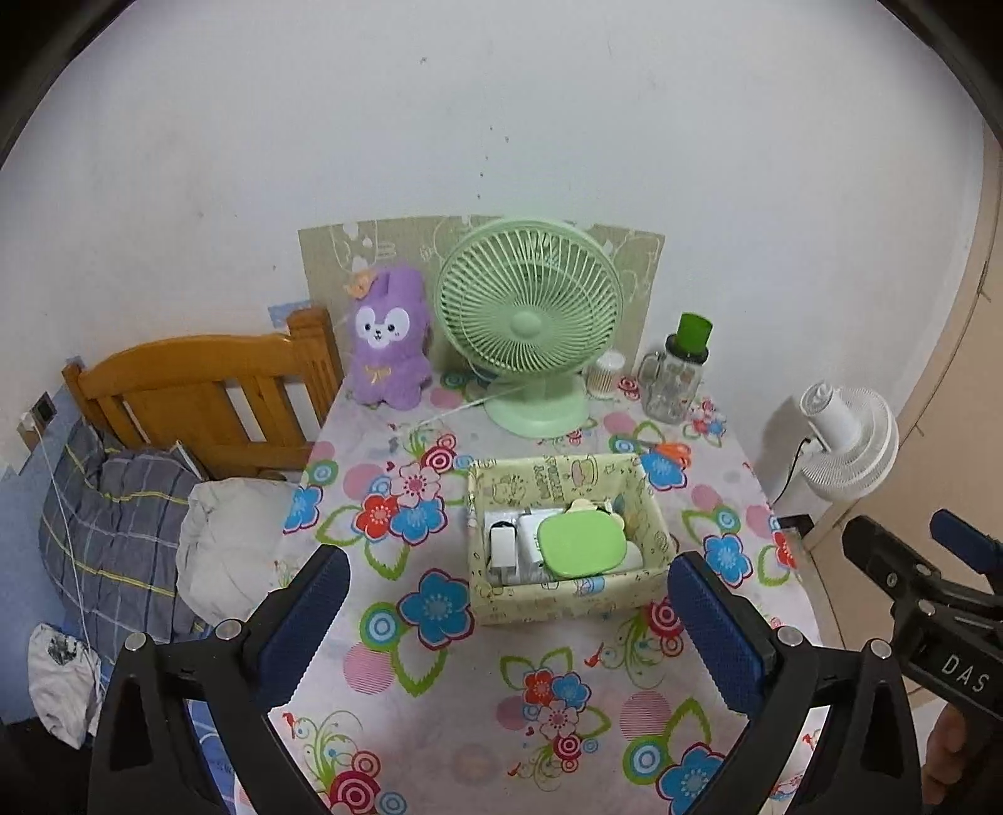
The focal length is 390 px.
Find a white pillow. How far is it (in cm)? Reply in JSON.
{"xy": [231, 527], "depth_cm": 48.9}
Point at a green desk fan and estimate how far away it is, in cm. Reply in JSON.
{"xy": [527, 295], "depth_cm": 38.0}
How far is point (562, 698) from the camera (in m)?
0.321
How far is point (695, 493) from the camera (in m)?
0.515
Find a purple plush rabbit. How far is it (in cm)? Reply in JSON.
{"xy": [388, 369], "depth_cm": 56.9}
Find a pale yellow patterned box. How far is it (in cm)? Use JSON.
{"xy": [555, 479], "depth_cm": 44.0}
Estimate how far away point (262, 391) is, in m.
0.667
